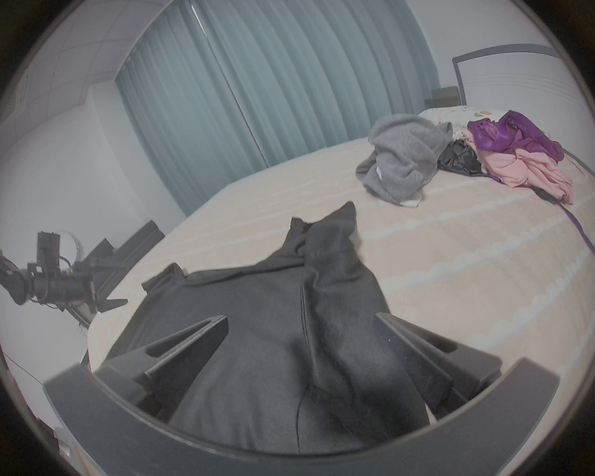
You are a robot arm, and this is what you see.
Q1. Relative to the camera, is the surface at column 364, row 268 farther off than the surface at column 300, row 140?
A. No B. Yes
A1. A. No

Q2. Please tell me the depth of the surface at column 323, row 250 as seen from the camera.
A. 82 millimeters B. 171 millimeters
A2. B. 171 millimeters

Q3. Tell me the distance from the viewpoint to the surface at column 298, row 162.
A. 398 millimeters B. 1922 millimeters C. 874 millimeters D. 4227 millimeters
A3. C. 874 millimeters

